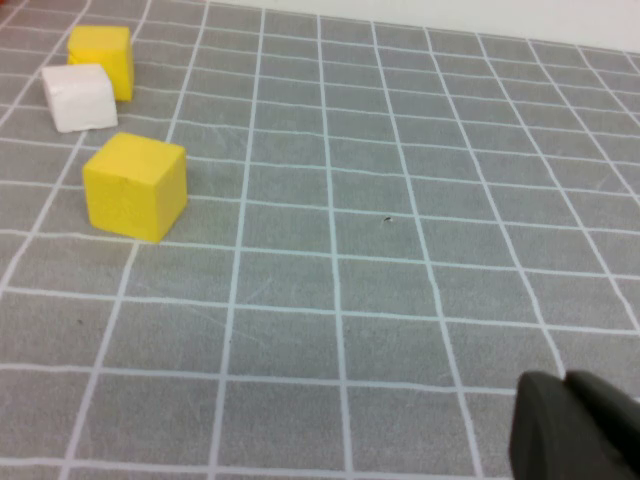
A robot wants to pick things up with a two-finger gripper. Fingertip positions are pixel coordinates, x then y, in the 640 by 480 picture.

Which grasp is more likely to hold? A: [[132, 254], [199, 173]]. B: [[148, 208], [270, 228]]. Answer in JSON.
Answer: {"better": "A", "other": "finger_hits_object"}

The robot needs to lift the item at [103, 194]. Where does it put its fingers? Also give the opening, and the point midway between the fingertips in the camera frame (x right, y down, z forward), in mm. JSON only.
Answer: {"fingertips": [[67, 203], [182, 237]], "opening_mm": 60, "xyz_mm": [-93, -16, 294]}

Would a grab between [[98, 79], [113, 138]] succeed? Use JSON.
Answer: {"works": false, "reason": "blocked"}

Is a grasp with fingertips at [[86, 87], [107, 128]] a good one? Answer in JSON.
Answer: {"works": false, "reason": "blocked"}

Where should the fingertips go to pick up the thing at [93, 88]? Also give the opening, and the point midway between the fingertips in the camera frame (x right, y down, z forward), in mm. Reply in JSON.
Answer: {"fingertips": [[42, 93], [122, 123]], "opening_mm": 60, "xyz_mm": [-143, -88, 371]}

